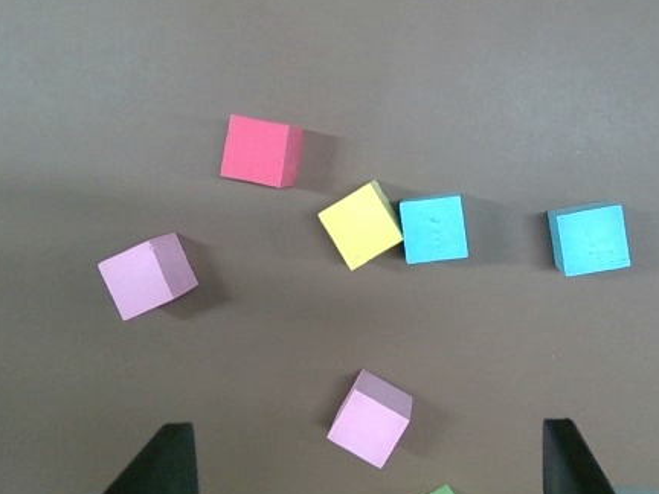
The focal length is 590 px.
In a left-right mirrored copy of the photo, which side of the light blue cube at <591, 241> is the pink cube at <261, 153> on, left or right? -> right
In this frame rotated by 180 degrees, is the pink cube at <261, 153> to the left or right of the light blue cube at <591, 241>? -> right
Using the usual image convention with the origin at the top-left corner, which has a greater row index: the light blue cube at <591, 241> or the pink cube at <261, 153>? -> the light blue cube
